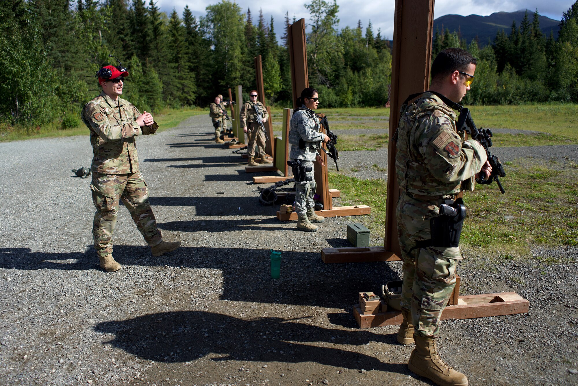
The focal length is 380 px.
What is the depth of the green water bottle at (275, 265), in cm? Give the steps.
Edge pixels: (275, 250), (275, 278)
Real size ≈ 31.7 cm
Size in the image = 278 − 250 = 28 px
Depth = focal length × real size ÷ size in the image = 380 × 31.7 ÷ 28 = 430.2 cm
